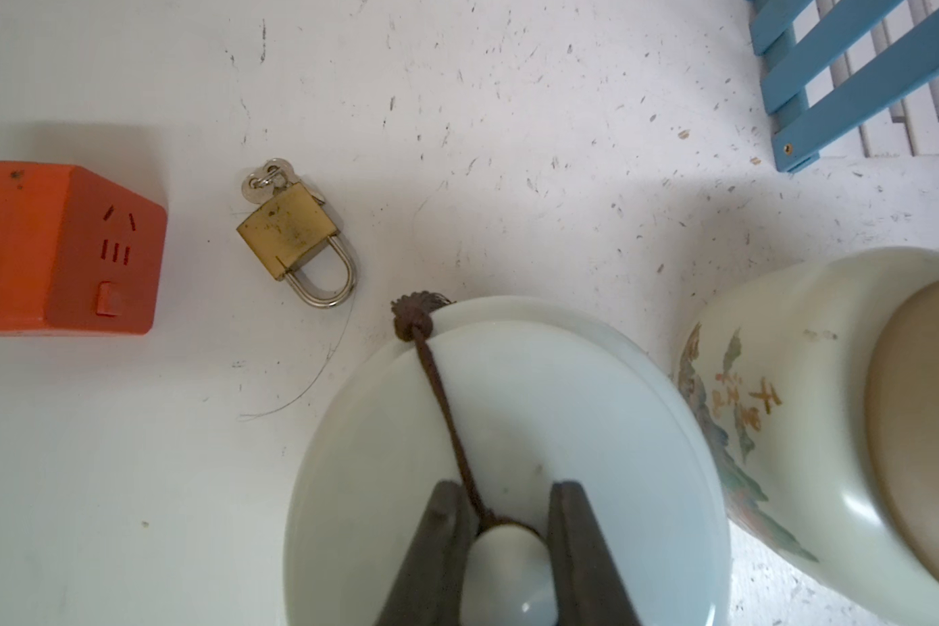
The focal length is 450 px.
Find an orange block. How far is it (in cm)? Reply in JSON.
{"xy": [8, 248], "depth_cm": 16.0}
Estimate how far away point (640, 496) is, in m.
0.102
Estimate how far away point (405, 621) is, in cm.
6.1
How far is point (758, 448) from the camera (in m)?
0.164
